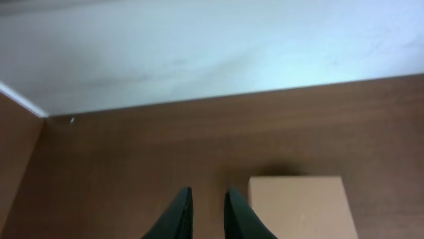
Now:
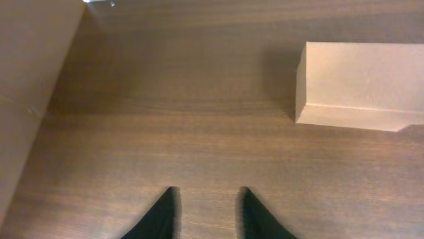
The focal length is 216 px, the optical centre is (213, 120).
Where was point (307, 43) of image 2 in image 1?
[251, 178]
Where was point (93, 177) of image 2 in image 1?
out of view
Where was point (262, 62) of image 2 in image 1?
[217, 180]
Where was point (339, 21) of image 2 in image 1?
[278, 134]
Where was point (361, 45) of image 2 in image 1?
[293, 179]
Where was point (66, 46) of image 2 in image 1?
[23, 171]
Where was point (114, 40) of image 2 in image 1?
[75, 161]
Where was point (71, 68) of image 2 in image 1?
[28, 196]
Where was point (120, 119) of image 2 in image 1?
out of view
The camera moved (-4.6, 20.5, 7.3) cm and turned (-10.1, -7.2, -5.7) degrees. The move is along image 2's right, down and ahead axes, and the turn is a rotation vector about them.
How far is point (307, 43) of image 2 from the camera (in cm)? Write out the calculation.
In image 1: (251, 178)
Lens distortion: small
Without the rotation = (251, 178) rotated by (10.1, 7.2, 5.7) degrees = (274, 144)
Disparity in y = 144 − 43 = 101 px
Pixels from centre = 144 − 120 = 24 px
Depth = (focal length × move down − pixels from centre × move ahead) / disparity = (216 × 20.5 − 24 × 7.3) / 101 = (4428 − 175.2) / 101 = 4252.8 / 101 = 42.1 cm
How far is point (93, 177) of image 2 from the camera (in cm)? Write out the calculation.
In image 1: out of view, so can't triangulate
Depth by eye ≈ 49.2 cm
